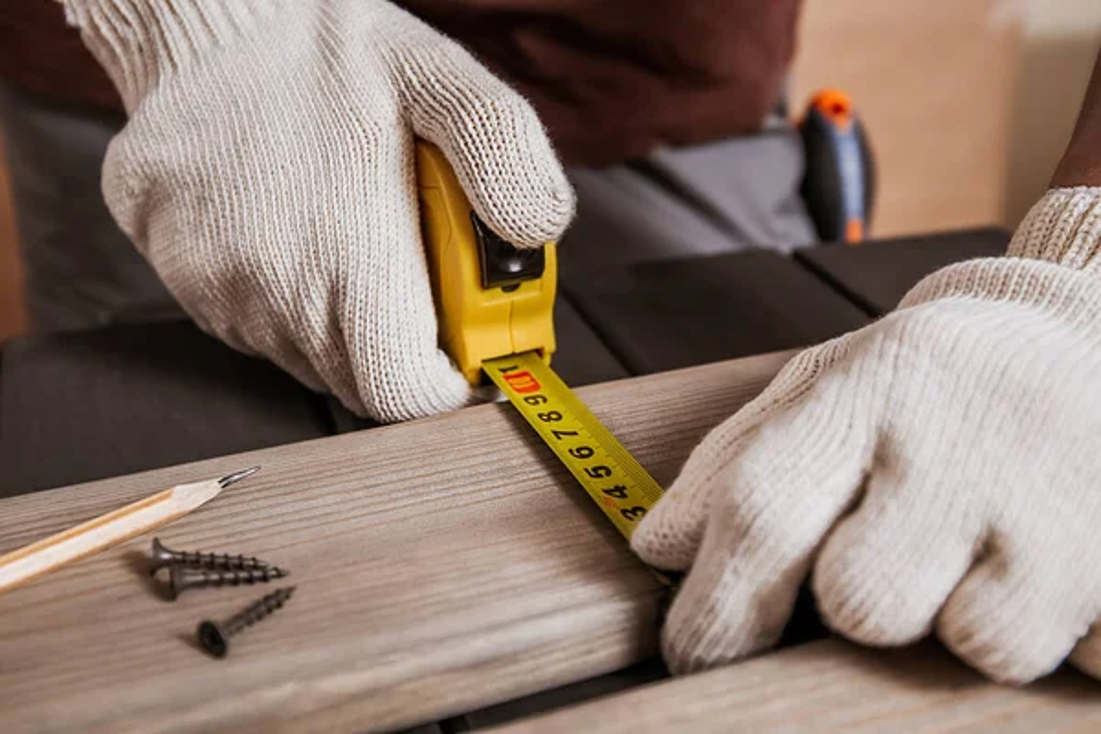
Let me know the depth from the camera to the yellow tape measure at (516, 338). 49.0 centimeters
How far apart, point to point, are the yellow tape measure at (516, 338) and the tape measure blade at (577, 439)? 5.8 centimeters
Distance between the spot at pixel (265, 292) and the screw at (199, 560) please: 11.5 centimeters
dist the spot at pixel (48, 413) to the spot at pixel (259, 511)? 12.1 centimeters
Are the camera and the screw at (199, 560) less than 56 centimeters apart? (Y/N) Y
